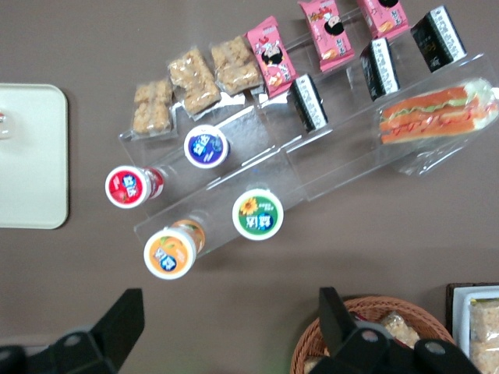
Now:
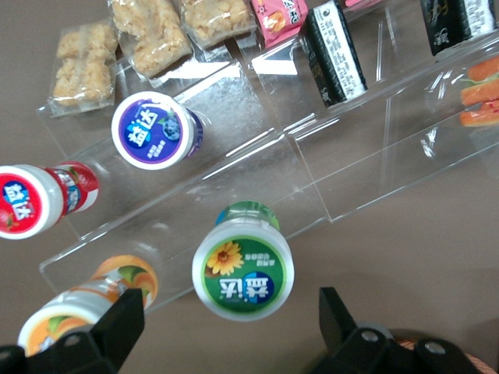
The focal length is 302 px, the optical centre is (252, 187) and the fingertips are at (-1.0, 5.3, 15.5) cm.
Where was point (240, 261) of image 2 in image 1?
[256, 207]
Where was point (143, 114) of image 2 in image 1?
[201, 137]
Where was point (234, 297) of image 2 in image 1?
[253, 226]
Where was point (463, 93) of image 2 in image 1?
[380, 125]
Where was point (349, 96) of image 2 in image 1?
[317, 126]
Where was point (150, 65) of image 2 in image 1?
[195, 107]
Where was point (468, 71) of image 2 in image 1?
[382, 112]
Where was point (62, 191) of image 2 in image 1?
[150, 182]
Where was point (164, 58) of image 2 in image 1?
[204, 103]
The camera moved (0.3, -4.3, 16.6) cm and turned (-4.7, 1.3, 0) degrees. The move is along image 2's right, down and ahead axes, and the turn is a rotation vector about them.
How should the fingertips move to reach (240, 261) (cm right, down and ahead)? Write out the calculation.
Same point in image 1: (256, 207)
Lens distortion: small
With the camera's turn undone = (256, 207) rotated by (4.7, -1.3, 0) degrees = (249, 182)
Disparity in y = 182 - 261 = -79 px
Pixels from centre = 182 - 187 = -5 px
Depth = (focal length × move down - pixels from centre × move ahead) / disparity = (302 × (-4.3) - (-5) × 16.6) / (-79) = (-1298.6 - (-83)) / (-79) = -1215.6 / (-79) = 15.4 cm
Right of the camera = (x - centre x) × depth / focal length = (240 - 252) × 15.4 / 302 = -0.6 cm
Down from the camera = (y - centre y) × depth / focal length = (261 - 187) × 15.4 / 302 = 3.8 cm
Offset = (right, down, depth) - fingertips = (-0.6, 3.8, 15.4) - (-1.0, 5.3, 15.5) = (0.4, -1.5, -0.1) cm
Between the fingers? maybe
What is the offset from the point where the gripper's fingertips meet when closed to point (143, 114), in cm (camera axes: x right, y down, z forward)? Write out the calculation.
Same point in image 1: (201, 137)
Lens distortion: small
With the camera's turn undone = (201, 137) rotated by (4.7, -1.3, 0) degrees = (193, 111)
Disparity in x = 193 - 143 = 50 px
Pixels from centre = 193 - 252 = -59 px
Depth = (focal length × move right - pixels from centre × move ahead) / disparity = (302 × 0.3 - (-59) × 16.6) / 50 = (90.6 - (-979.4)) / 50 = 1070 / 50 = 21.4 cm
Right of the camera ≈ -7.9 cm
Down from the camera ≈ -5.2 cm
Offset = (right, down, depth) - fingertips = (-7.9, -5.2, 21.4) - (-1.0, 5.3, 15.5) = (-6.9, -10.5, 5.9) cm
Between the fingers? no
